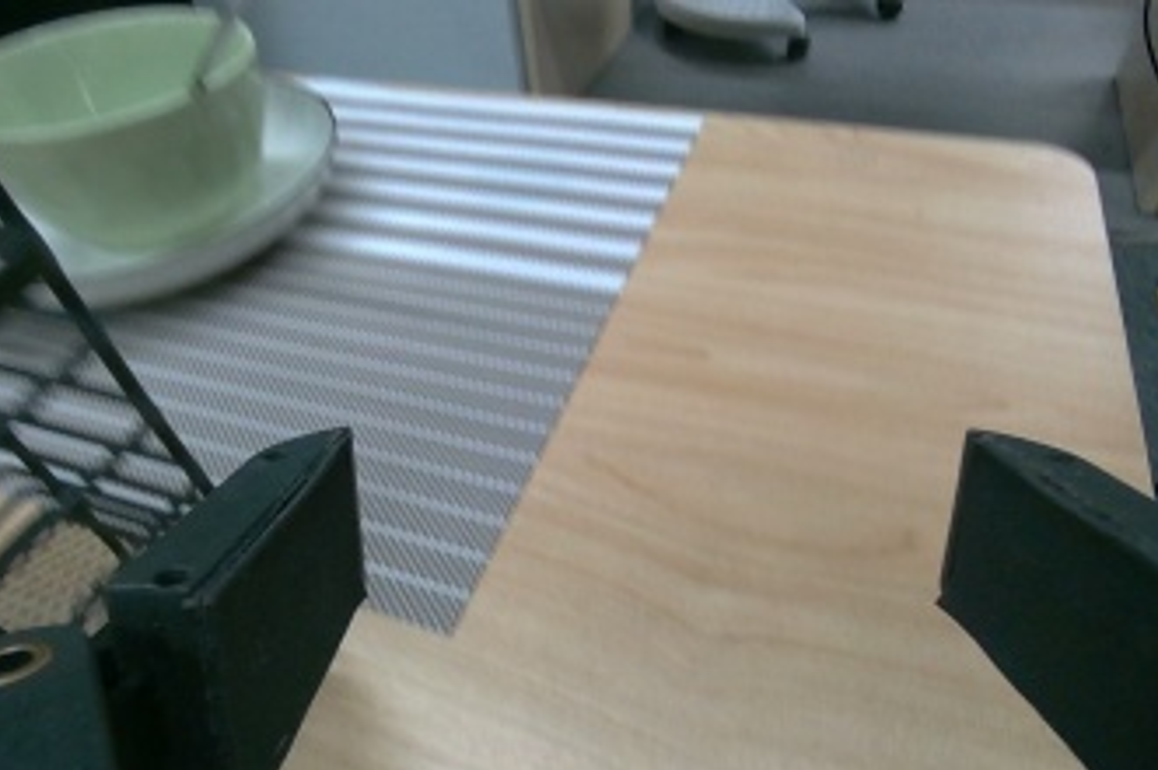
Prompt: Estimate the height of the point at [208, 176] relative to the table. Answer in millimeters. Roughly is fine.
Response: Approximately 38 millimeters

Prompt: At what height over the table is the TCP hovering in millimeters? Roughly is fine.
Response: Approximately 98 millimeters

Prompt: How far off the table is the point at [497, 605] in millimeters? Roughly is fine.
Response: Approximately 0 millimeters

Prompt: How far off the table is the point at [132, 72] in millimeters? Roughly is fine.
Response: Approximately 52 millimeters

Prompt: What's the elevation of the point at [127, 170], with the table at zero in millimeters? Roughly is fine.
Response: Approximately 54 millimeters

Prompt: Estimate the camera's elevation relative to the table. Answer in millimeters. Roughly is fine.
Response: Approximately 186 millimeters

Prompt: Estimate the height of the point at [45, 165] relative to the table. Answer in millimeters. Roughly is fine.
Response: Approximately 63 millimeters

